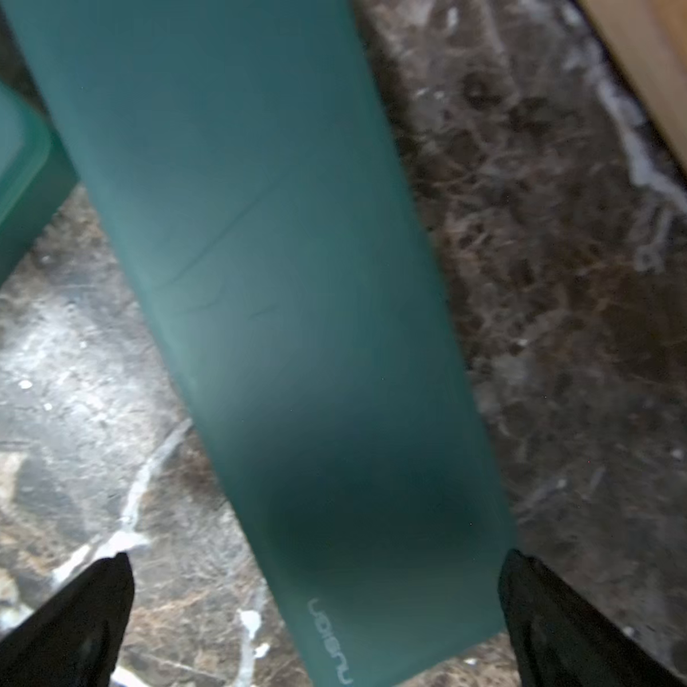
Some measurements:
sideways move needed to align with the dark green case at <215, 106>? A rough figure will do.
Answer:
2 centimetres to the left
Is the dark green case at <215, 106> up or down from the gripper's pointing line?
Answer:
up
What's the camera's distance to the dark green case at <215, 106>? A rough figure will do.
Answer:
~9 centimetres
